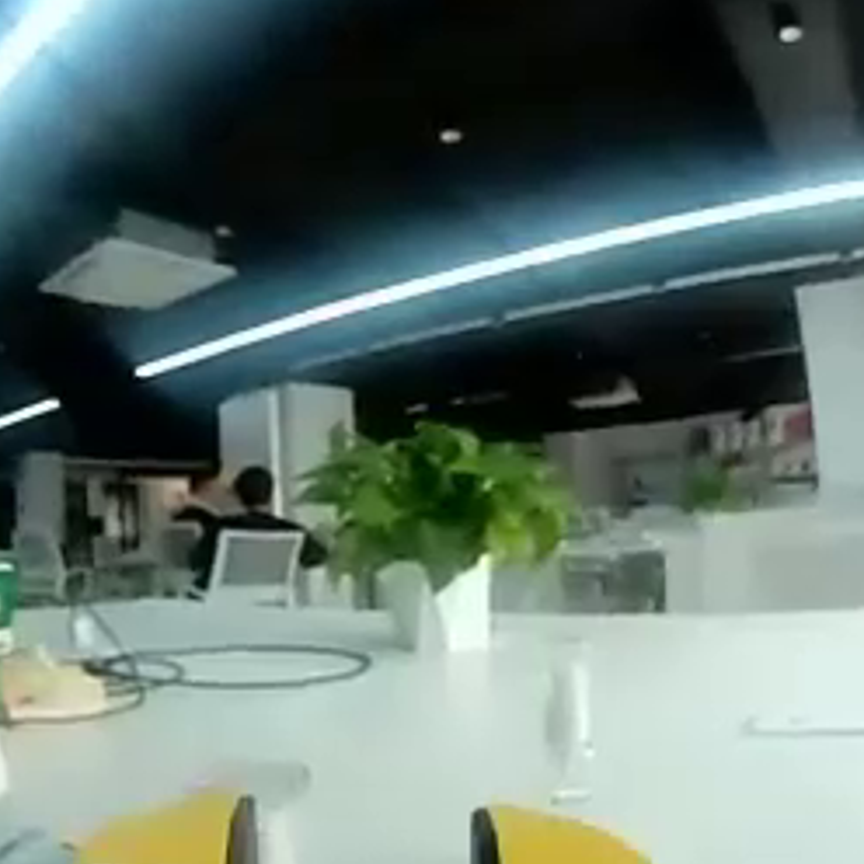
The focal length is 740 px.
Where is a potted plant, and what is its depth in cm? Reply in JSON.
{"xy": [433, 503], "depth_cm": 93.7}
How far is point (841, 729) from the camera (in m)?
0.465
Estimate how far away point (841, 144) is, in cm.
286.5
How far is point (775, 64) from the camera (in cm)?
238.2
